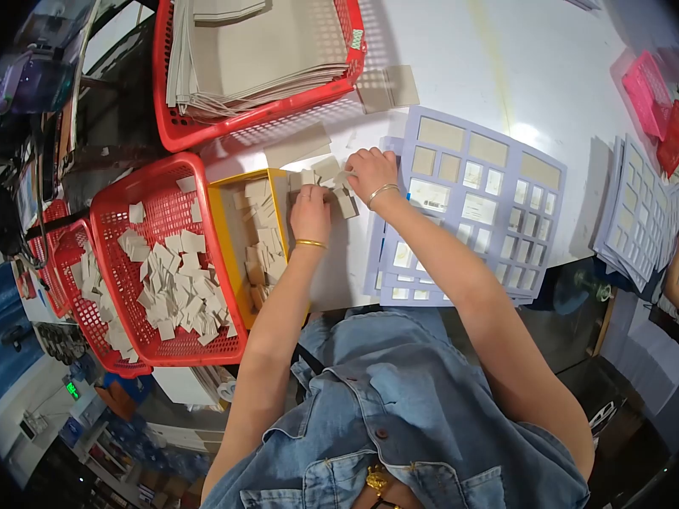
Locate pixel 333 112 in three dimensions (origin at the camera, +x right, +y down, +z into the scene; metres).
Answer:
(-0.013, -0.296, 0.489)

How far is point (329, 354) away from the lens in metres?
0.466

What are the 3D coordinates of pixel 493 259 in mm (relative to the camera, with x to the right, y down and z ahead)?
(344, 10, 510)

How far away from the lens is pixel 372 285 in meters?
0.579

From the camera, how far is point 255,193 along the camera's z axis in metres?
0.534

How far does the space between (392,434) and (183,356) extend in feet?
1.777

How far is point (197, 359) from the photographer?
1.687 feet

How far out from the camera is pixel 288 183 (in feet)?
1.756

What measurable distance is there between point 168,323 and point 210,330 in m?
0.132

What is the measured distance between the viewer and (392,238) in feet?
1.735

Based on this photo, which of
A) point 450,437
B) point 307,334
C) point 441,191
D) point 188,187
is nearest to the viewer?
point 450,437

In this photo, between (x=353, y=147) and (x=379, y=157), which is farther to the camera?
(x=353, y=147)

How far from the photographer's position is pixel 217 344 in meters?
0.559

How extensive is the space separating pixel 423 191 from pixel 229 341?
553 mm

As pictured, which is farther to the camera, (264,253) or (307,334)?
(307,334)

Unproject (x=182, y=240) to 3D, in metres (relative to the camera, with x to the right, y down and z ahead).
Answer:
(-0.390, -0.035, 0.564)

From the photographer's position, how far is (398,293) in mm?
574

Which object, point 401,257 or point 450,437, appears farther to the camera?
point 401,257

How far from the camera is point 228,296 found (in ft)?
1.572

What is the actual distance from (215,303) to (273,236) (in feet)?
0.751

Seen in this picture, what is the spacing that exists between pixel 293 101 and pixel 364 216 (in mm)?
287

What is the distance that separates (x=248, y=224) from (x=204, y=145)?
22.9 cm

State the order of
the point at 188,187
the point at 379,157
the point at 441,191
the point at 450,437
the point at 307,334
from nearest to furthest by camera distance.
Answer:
1. the point at 450,437
2. the point at 379,157
3. the point at 441,191
4. the point at 188,187
5. the point at 307,334
